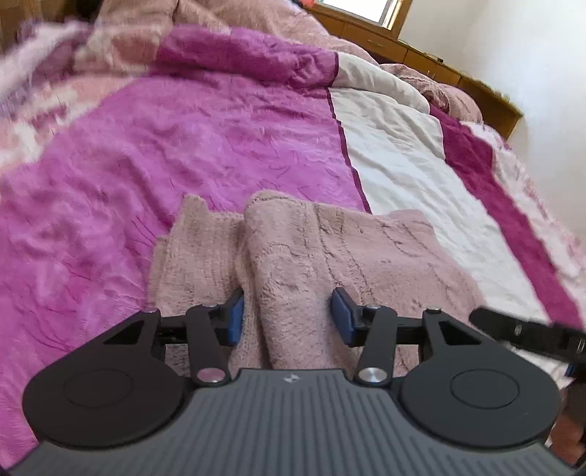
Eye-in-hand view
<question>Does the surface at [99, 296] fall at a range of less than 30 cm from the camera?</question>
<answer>yes</answer>
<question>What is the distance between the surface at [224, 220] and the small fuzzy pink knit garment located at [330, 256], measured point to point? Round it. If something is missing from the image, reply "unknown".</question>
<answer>7 cm</answer>
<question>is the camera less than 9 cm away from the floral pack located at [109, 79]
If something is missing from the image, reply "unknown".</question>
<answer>unknown</answer>
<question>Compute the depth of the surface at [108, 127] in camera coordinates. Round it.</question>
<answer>29 cm</answer>
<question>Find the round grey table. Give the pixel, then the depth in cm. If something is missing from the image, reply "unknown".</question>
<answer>unknown</answer>
